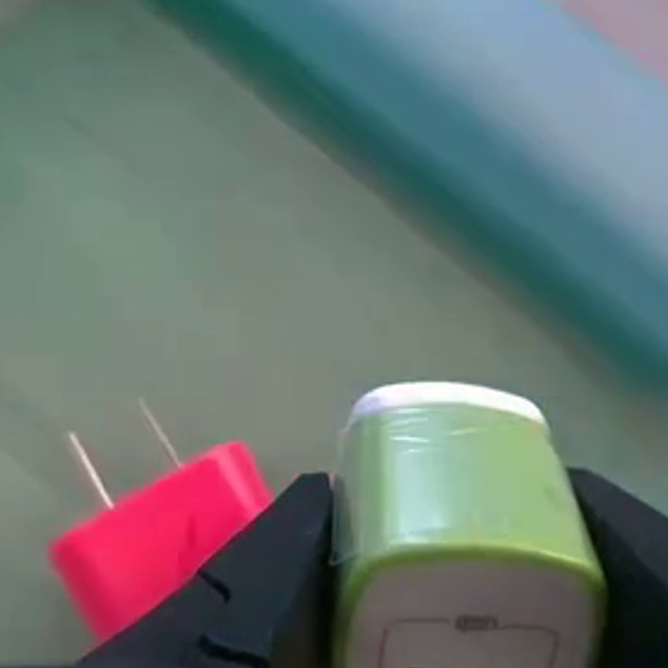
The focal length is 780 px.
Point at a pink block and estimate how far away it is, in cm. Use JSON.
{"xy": [171, 539], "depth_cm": 11.1}
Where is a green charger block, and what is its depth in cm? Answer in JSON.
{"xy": [448, 565], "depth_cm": 7.9}
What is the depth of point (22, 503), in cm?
13.9
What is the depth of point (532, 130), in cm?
12.8
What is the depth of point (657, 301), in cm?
14.1
